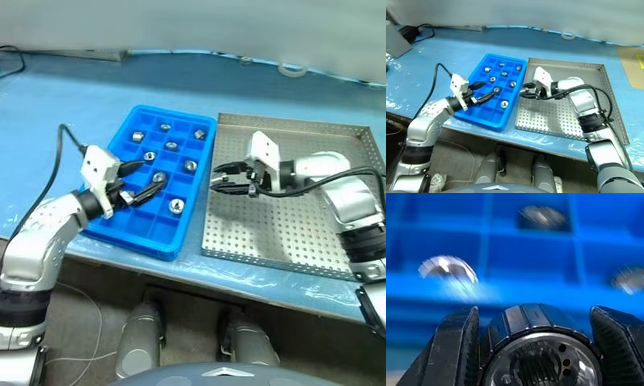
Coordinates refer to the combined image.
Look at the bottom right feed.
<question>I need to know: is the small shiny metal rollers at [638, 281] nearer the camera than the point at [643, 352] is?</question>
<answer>no</answer>
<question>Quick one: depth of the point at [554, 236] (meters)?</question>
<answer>approximately 0.201 meters</answer>
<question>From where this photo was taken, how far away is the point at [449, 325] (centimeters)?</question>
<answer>approximately 8.0 centimeters</answer>
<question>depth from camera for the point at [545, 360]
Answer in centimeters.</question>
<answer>approximately 8.3 centimeters</answer>
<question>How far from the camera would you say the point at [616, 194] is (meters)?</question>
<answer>approximately 0.231 meters</answer>
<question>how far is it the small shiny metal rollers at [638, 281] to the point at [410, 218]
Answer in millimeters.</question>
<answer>approximately 154 millimeters</answer>
